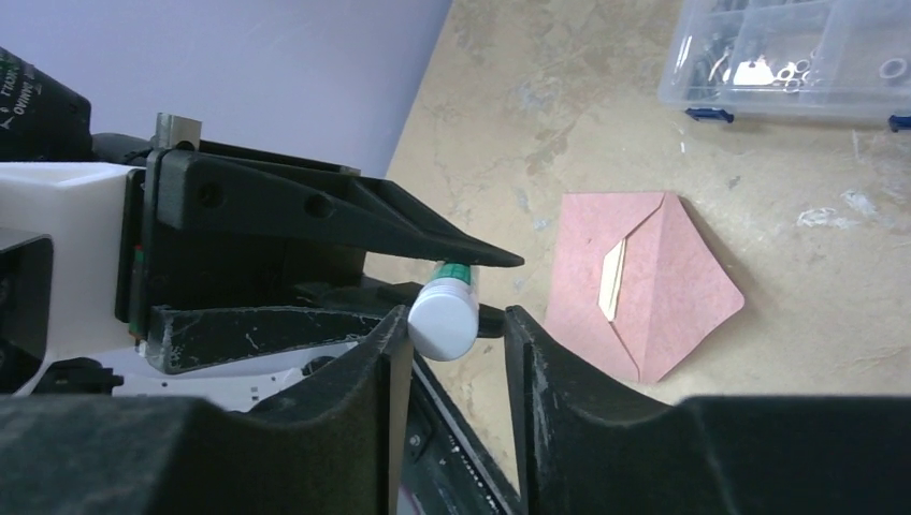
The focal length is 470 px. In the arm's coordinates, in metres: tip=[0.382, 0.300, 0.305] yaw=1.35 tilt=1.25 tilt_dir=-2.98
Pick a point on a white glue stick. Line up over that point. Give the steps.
White glue stick: at (444, 310)
Going straight down, the gripper lands at: (762, 367)
Error right in the image ≈ 0.011 m, after correcting for the viewing angle (in raw pixels, the point is left of the landing spot)
Error up in the image ≈ 0.009 m
Image right, in the arm's axes = (cos(yaw), sin(yaw)) = (cos(1.35), sin(1.35)) = (0.219, 0.976)
Image up, in the arm's axes = (-sin(yaw), cos(yaw)) = (-0.976, 0.219)
Move = error right × image right + error up × image up = 0.011 × (0.219, 0.976) + 0.009 × (-0.976, 0.219) = (-0.006, 0.013) m
Goal = tip + move = (0.382, 0.300) + (-0.006, 0.013) = (0.376, 0.313) m
Distance to move = √((-0.006)² + 0.013²) = 0.014 m
Lined up before moving (within 0.02 m)? 0.014 < 0.02, so yes
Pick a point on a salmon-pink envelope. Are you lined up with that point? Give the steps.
Salmon-pink envelope: at (644, 290)
Going straight down, the gripper lands at: (762, 367)
Error right in the image ≈ -0.080 m
Error up in the image ≈ 0.069 m
Image right, in the arm's axes = (cos(yaw), sin(yaw)) = (cos(1.35), sin(1.35)) = (0.219, 0.976)
Image up, in the arm's axes = (-sin(yaw), cos(yaw)) = (-0.976, 0.219)
Move = error right × image right + error up × image up = -0.080 × (0.219, 0.976) + 0.069 × (-0.976, 0.219) = (-0.085, -0.063) m
Goal = tip + move = (0.382, 0.300) + (-0.085, -0.063) = (0.297, 0.237) m
Distance to move = √((-0.085)² + (-0.063)²) = 0.106 m
Lined up (within 0.02 m)? 0.106 ≥ 0.02, so no
